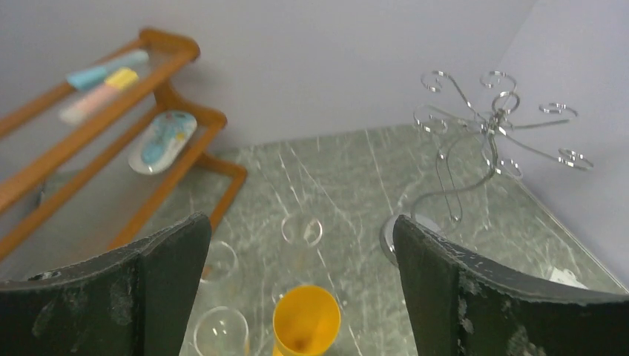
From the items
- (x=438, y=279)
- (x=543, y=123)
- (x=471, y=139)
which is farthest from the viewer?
(x=471, y=139)

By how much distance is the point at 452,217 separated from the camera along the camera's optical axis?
74.2 cm

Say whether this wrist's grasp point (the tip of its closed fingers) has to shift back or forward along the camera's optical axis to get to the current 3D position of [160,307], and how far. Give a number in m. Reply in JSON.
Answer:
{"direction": "back", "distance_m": 0.049}

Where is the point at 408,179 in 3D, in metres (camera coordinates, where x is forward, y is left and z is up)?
(0.811, -0.240, 0.000)

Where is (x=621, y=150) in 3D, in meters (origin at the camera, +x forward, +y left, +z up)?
(0.680, -0.660, 0.064)

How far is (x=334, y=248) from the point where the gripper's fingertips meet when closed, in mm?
515

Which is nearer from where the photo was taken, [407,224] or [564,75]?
[407,224]

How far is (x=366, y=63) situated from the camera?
2.512ft

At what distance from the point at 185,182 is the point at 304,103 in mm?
337

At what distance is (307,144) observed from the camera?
0.85 m

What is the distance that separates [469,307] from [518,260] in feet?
2.45

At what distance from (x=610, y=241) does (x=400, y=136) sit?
1.783 feet

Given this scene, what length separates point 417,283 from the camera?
0.11 meters

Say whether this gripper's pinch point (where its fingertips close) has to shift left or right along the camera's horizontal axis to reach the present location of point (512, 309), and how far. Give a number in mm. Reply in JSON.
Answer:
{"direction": "right", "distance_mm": 43}

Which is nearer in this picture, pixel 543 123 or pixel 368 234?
pixel 368 234

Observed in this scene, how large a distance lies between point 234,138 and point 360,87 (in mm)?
344

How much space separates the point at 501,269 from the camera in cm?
8.4

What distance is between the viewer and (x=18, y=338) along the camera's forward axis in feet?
0.18

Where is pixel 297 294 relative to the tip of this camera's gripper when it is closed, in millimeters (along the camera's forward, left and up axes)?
(264, 15, -130)

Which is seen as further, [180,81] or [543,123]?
[543,123]

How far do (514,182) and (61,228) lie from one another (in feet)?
3.23

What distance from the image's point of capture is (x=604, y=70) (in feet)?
2.25

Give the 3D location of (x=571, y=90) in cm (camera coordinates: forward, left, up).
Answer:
(75.0, -61.1, 21.1)

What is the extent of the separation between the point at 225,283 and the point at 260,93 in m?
0.46

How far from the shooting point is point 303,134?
86.7 cm

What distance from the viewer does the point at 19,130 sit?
1.223ft

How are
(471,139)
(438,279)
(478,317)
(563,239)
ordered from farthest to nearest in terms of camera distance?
(471,139) > (563,239) > (438,279) > (478,317)
